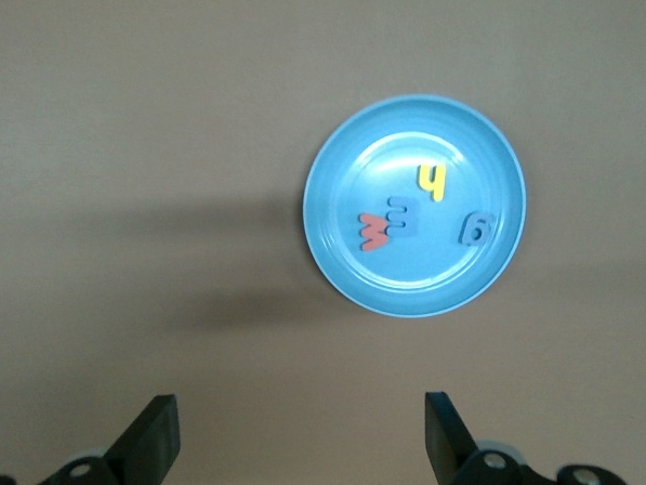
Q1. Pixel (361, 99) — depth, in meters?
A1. 0.380

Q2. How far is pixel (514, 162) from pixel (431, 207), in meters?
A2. 0.081

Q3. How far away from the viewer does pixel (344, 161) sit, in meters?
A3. 0.383

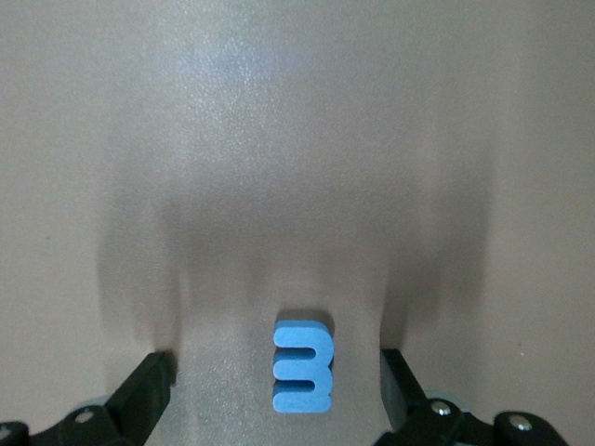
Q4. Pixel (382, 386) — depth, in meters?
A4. 0.144

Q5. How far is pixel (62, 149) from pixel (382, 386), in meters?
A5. 0.157

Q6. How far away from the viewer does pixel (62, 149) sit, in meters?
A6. 0.138

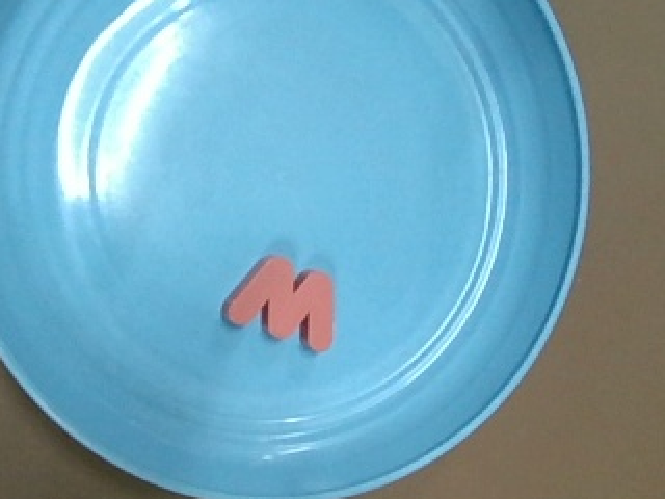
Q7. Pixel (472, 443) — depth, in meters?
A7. 0.289

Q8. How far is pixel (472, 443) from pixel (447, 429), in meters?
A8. 0.035

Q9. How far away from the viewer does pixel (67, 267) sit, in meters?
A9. 0.232

